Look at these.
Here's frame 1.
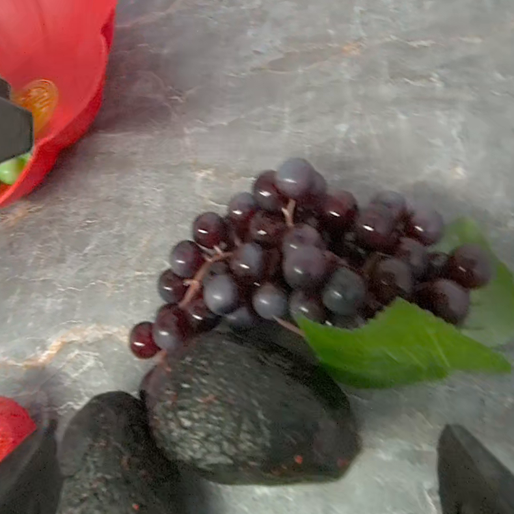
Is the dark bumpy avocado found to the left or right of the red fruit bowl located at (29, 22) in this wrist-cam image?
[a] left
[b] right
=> b
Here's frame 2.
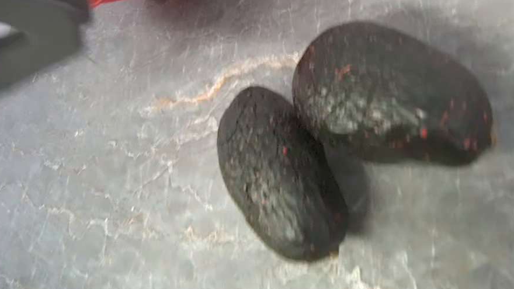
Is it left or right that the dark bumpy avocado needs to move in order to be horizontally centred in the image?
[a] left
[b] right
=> a
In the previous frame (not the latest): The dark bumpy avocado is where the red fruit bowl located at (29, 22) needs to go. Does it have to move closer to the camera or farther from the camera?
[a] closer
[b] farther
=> a
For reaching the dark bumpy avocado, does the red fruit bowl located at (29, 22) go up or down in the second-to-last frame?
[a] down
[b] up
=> a
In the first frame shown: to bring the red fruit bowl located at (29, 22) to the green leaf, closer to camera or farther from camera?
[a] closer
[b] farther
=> a
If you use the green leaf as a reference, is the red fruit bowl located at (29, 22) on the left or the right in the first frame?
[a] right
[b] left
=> b
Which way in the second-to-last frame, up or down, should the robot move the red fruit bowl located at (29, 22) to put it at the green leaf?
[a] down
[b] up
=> a
